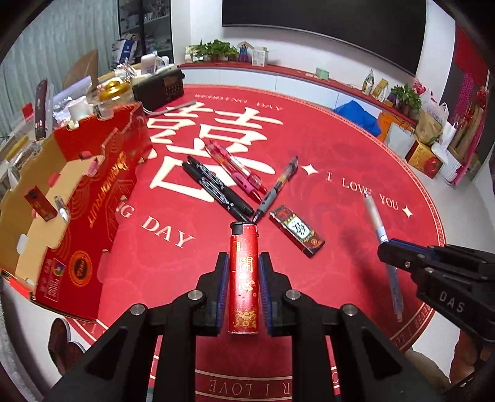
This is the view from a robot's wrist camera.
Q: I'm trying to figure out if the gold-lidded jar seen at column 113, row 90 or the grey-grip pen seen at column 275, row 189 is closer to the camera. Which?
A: The grey-grip pen is closest.
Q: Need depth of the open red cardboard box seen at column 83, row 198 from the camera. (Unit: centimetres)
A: Approximately 13.2 cm.
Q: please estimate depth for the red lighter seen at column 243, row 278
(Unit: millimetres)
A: Approximately 113 mm.
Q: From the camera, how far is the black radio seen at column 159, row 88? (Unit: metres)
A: 0.377 m or so.
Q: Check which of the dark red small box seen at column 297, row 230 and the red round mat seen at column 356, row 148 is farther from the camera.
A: Looks like the red round mat.
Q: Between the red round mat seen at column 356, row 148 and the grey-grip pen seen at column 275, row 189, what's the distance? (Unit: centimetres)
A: Just about 24.0 cm.
